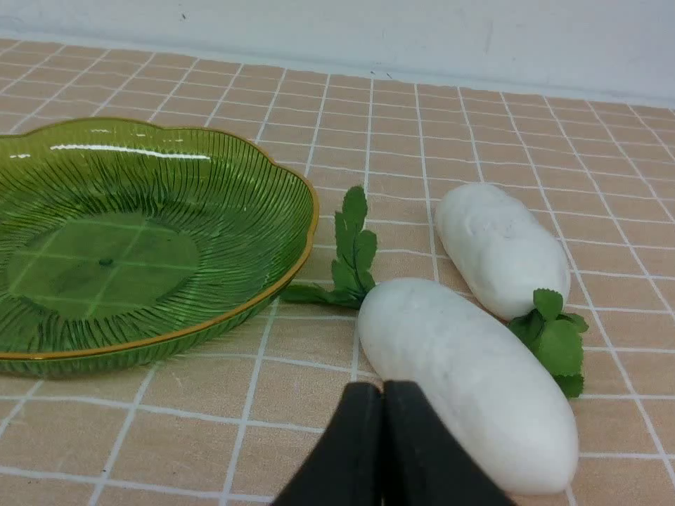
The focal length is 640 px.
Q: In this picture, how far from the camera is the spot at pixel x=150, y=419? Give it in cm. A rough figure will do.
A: 29 cm.
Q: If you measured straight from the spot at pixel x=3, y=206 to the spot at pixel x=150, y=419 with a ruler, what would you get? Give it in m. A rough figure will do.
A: 0.21 m.
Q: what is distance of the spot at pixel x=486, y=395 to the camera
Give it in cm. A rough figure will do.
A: 26 cm.
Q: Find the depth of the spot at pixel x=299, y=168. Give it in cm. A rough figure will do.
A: 52 cm.
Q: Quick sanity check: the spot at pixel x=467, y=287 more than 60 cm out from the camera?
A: No.
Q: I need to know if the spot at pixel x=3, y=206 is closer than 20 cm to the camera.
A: No.
